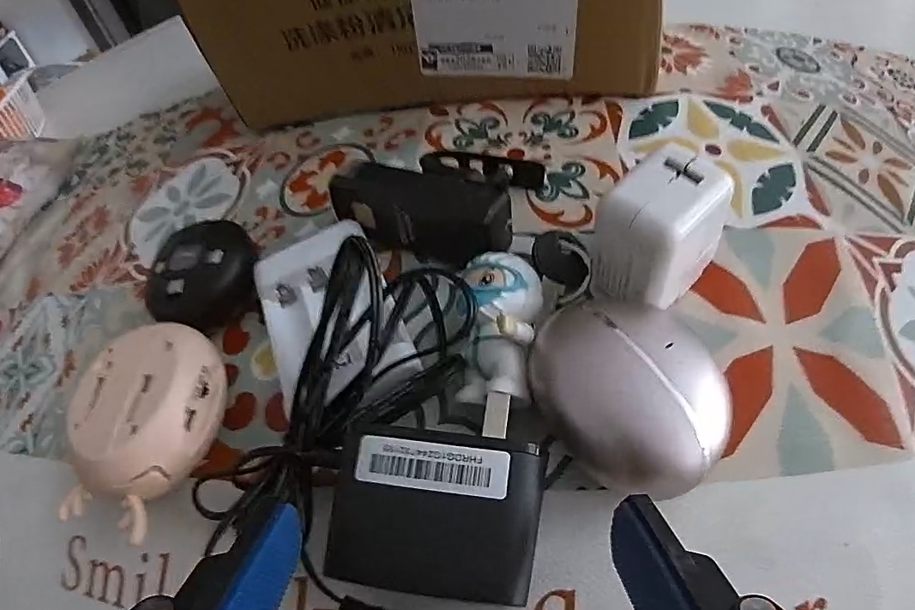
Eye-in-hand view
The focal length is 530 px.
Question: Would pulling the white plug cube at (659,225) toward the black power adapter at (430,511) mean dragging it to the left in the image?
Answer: yes

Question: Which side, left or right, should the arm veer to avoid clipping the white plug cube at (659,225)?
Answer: left

